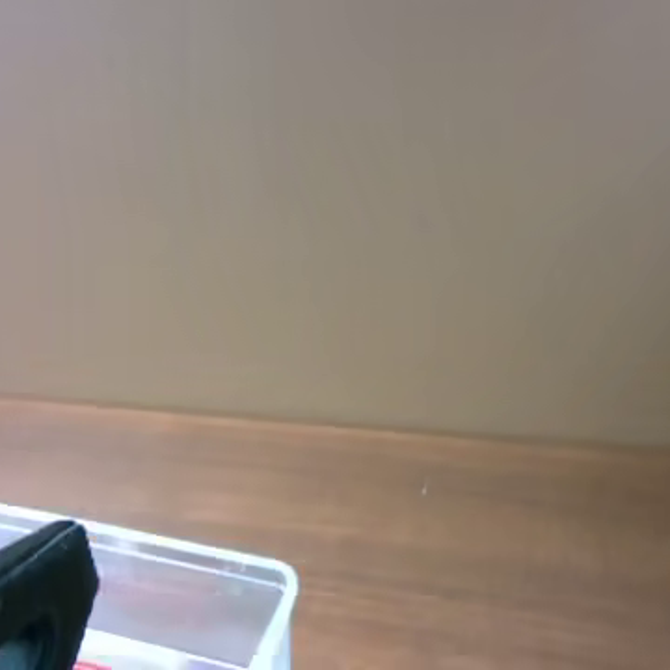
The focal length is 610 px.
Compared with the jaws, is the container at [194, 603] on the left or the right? left
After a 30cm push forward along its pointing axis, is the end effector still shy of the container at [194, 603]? no
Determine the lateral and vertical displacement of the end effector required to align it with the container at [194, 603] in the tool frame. left: 13.5cm, down: 26.9cm
